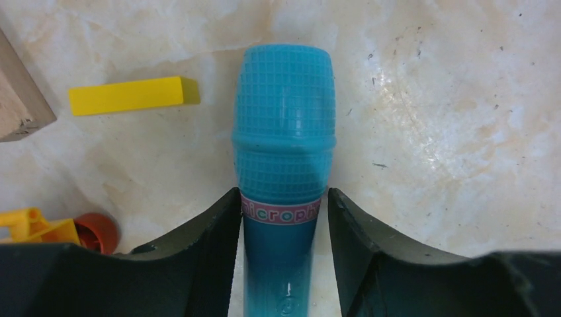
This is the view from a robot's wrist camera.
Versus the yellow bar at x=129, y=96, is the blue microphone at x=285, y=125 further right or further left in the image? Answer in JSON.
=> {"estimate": "right"}
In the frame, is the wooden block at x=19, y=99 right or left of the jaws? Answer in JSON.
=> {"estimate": "left"}
